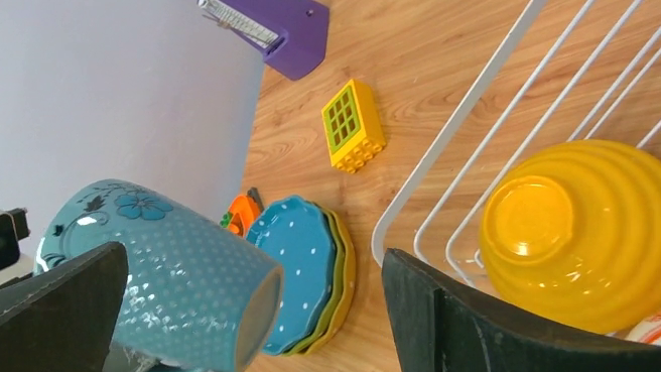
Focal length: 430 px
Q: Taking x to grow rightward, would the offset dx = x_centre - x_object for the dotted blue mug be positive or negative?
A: Positive
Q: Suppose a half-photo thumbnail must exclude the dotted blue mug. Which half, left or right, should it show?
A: Right
